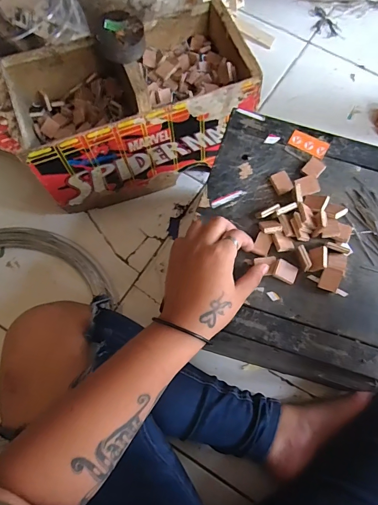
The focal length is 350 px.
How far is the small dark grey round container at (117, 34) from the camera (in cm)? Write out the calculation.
Edge pixels: (121, 10), (121, 64)
True size ~ 6.8 cm
Size in the image = 64 - 10 = 54 px
Distance from the camera = focal length * true size / size in the image = 350 * 6.8 / 54 = 44.1 cm
